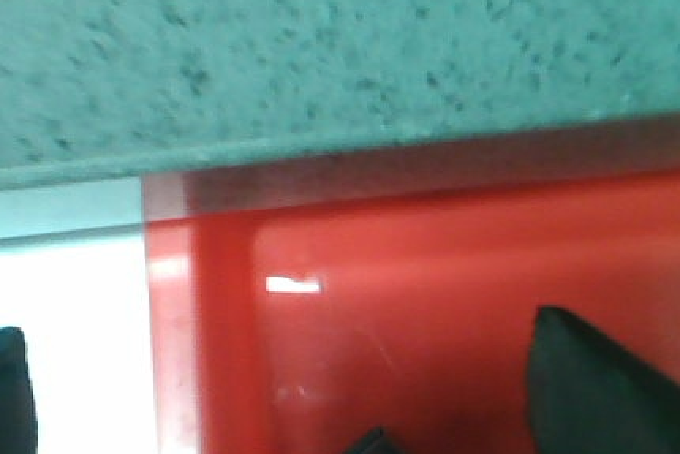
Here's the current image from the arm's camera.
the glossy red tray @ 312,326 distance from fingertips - 9.8 cm.
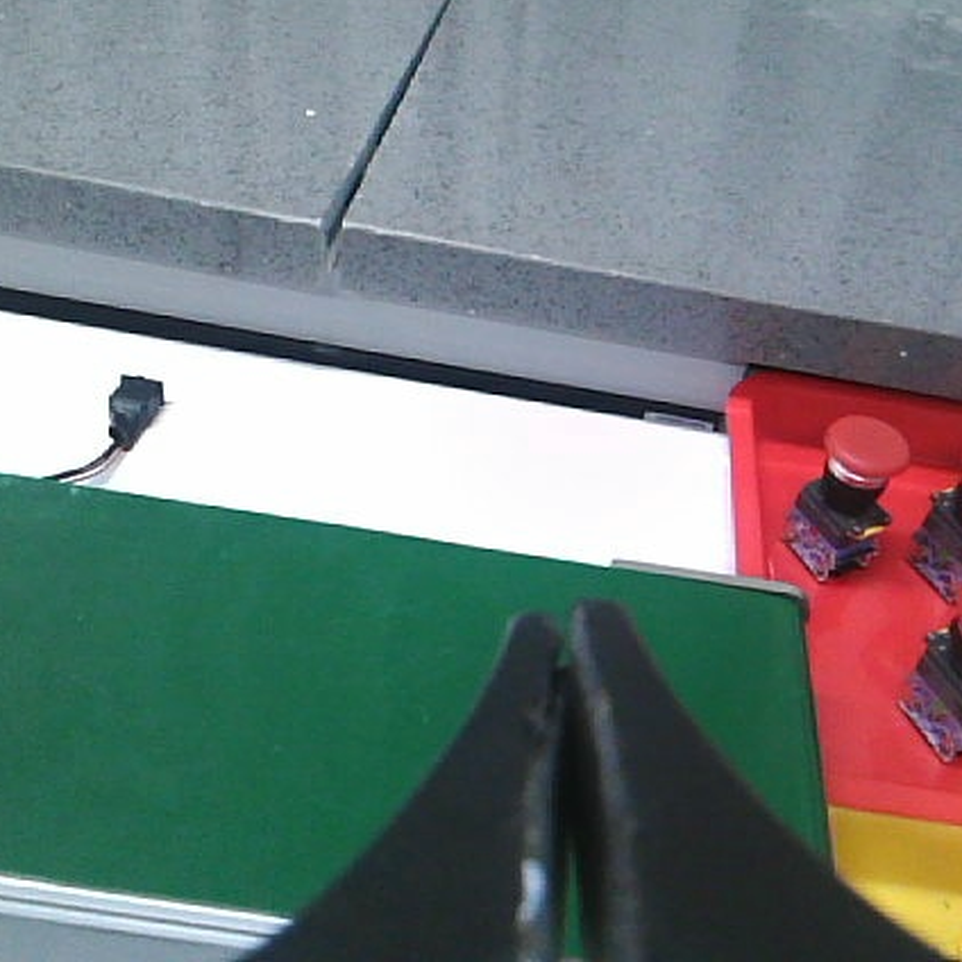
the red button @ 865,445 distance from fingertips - 40.4 cm.
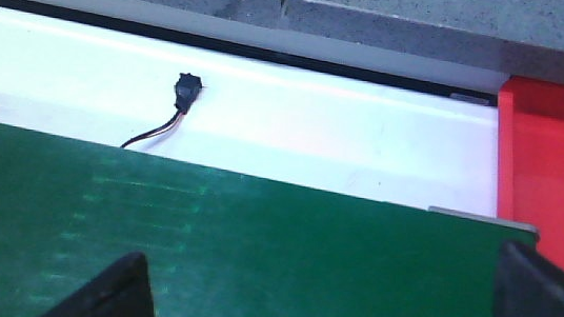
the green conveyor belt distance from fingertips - 22.2 cm.
